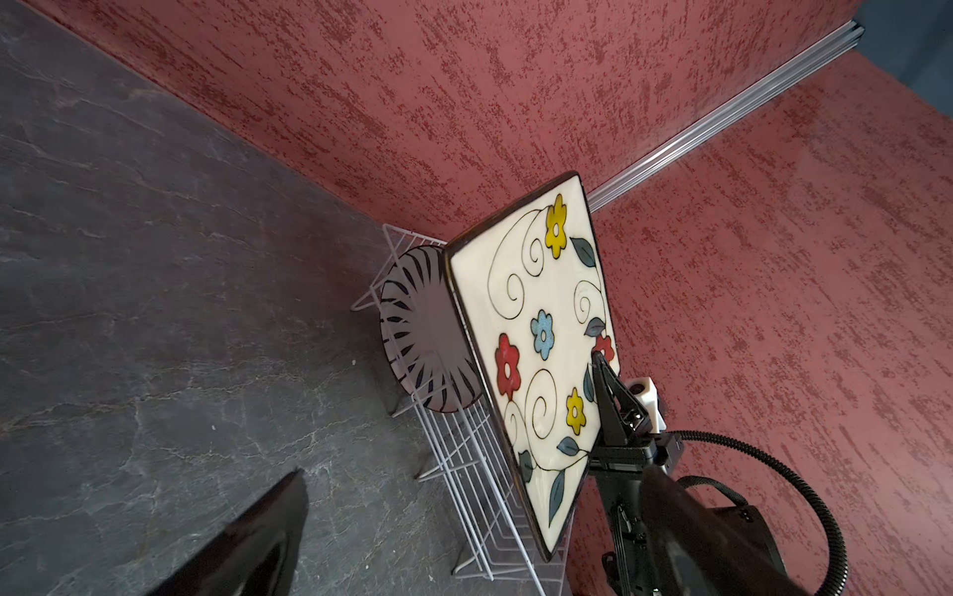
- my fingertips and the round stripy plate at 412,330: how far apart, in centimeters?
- ~38.3 cm
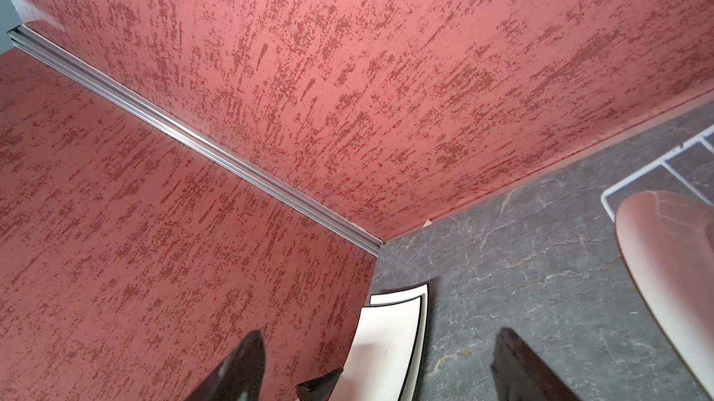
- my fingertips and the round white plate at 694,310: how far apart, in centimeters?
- ~14.0 cm
